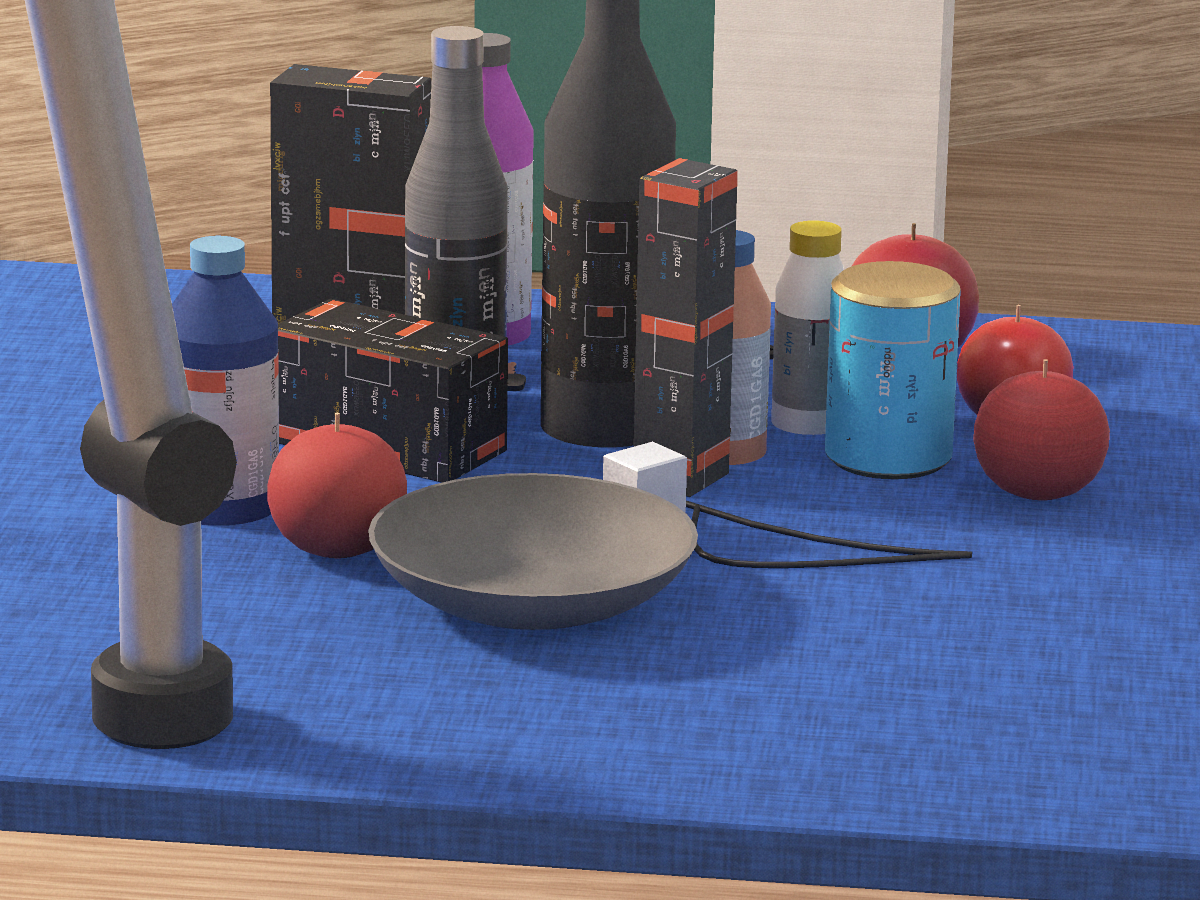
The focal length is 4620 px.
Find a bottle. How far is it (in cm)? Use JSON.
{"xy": [804, 328], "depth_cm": 269.5}
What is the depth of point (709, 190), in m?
2.565
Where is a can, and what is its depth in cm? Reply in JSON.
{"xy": [892, 369], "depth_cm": 262.4}
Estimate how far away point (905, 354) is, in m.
2.621
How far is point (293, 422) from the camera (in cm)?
267.7
